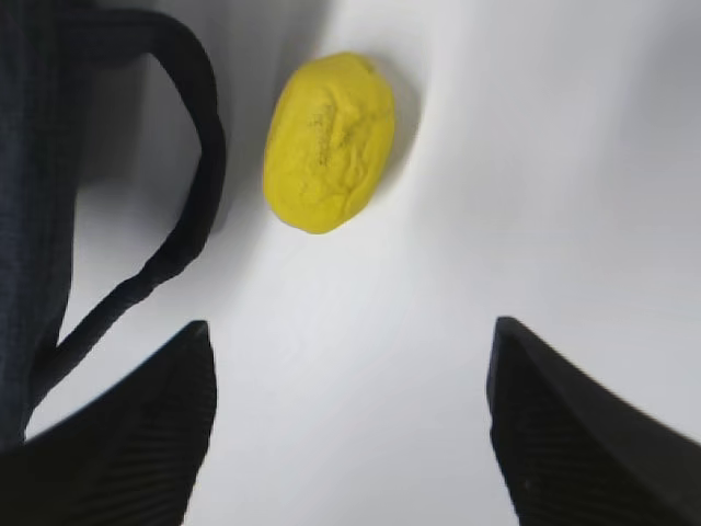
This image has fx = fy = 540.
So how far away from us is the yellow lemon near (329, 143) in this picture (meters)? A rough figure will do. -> approximately 0.19 meters
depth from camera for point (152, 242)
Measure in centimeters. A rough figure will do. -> approximately 26 centimeters
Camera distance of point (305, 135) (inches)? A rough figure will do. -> approximately 7 inches
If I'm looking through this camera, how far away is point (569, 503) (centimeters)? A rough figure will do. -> approximately 8 centimeters
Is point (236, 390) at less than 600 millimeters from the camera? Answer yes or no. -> yes
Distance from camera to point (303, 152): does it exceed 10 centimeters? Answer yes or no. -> yes
